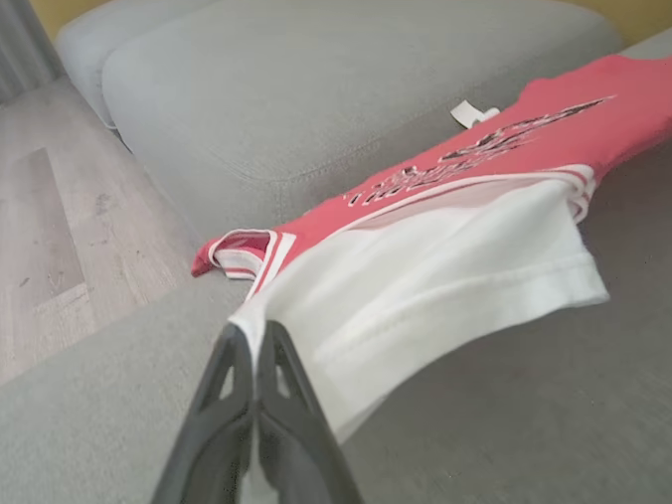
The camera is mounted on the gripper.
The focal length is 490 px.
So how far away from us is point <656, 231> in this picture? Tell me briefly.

28 cm or so.

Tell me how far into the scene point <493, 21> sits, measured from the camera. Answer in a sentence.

The depth is 69 cm.

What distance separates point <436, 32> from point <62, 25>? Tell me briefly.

Estimated: 224 cm.

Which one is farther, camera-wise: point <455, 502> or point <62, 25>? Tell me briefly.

point <62, 25>

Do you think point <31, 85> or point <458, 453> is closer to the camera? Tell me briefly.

Looks like point <458, 453>.

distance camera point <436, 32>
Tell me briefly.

Around 69 cm.

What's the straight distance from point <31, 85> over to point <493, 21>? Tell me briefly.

Around 312 cm, point to point.

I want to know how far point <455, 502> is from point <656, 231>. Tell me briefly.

About 19 cm, straight-line.

